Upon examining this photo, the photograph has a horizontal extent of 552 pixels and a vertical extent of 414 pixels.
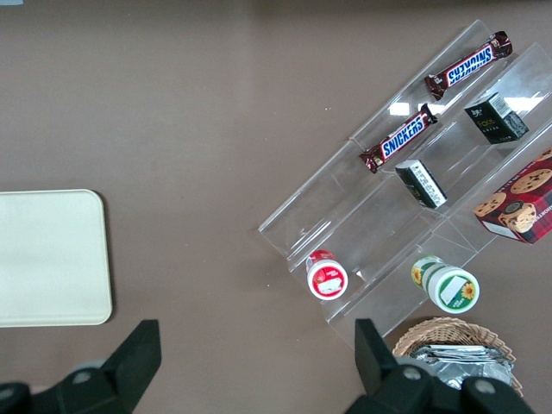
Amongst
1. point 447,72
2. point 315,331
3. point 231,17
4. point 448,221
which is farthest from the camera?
point 315,331

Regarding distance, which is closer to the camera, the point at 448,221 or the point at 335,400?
the point at 448,221

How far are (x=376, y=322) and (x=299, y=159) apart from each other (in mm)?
302

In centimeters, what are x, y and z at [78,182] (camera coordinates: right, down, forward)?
(-36.8, -4.0, 62.3)

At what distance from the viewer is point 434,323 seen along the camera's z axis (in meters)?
0.612

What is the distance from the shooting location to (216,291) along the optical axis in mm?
638

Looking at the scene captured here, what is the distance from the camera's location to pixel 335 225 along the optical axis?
614 mm

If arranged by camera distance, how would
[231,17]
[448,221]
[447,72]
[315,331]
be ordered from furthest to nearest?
[315,331] > [231,17] > [447,72] > [448,221]

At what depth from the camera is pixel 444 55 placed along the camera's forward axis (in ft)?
1.922

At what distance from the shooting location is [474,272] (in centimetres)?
62.4

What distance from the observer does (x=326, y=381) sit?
0.656m

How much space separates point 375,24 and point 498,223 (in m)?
0.384

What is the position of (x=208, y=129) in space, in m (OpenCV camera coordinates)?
(-0.130, -0.133, 0.608)

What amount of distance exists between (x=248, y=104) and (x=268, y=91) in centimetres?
4.1

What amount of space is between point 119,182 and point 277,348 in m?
0.423

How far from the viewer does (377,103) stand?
1.969ft

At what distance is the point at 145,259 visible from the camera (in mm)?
636

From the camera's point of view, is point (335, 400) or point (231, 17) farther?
point (335, 400)

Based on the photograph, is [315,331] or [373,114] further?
[315,331]

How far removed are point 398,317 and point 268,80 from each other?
0.453 m

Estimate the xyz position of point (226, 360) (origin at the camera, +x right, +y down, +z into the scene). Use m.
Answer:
(-0.104, 0.296, 0.653)

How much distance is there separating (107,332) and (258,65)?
568 millimetres

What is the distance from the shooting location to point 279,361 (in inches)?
25.65
